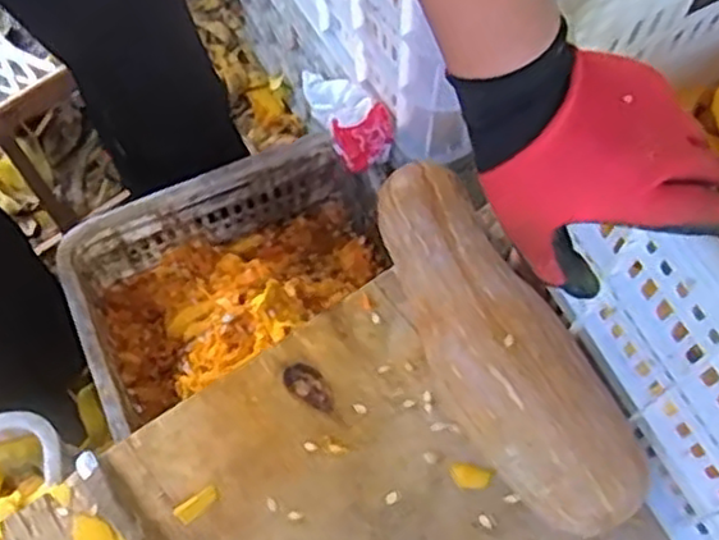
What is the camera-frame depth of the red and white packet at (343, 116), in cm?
89.7
